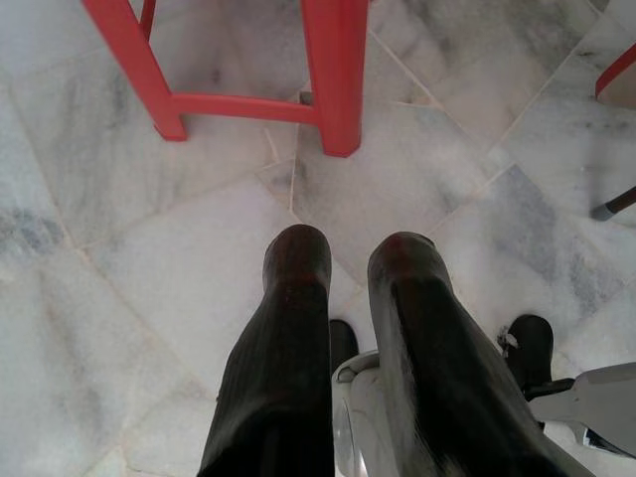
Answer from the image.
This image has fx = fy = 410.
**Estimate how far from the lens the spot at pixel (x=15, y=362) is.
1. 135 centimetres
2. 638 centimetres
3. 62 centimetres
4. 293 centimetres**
3. 62 centimetres

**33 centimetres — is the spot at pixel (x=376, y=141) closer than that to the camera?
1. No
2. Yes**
1. No

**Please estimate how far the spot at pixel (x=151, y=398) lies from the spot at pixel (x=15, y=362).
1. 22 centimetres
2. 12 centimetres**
1. 22 centimetres

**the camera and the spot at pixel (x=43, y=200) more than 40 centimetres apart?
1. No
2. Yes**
2. Yes

